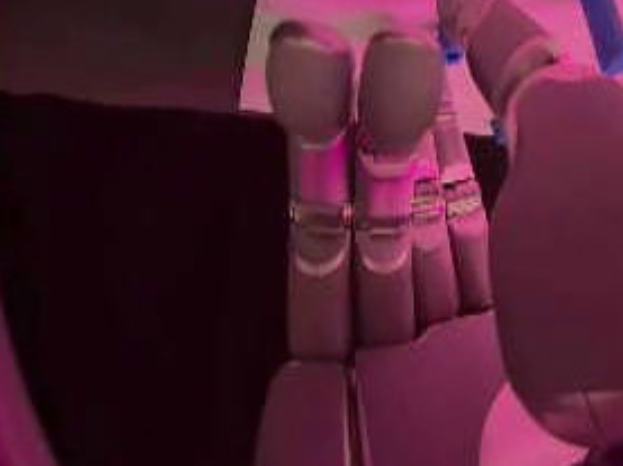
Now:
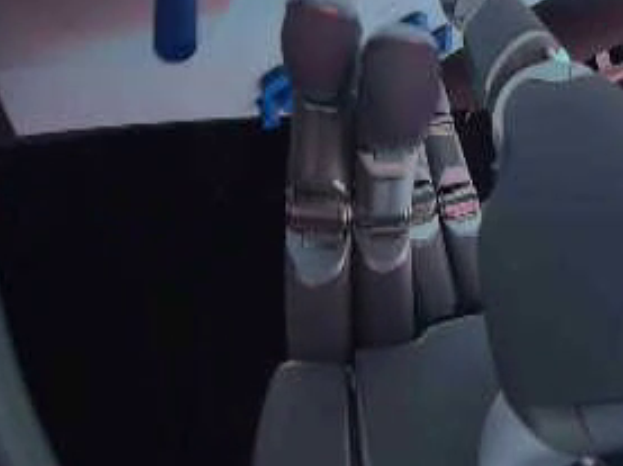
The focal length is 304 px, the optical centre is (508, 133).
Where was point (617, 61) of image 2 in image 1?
out of view
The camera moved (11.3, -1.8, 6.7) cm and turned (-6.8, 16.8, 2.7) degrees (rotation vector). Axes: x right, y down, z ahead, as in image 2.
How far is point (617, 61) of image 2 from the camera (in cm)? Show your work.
Same point in image 1: out of view, so can't triangulate
Estimated depth ≈ 156.6 cm
